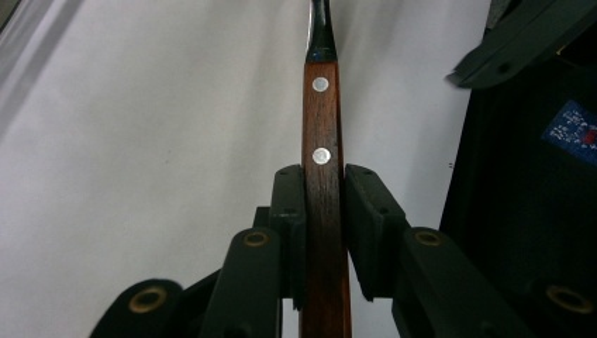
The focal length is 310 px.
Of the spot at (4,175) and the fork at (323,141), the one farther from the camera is the spot at (4,175).
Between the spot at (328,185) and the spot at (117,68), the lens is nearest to the spot at (328,185).
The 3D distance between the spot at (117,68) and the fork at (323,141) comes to 13 cm.
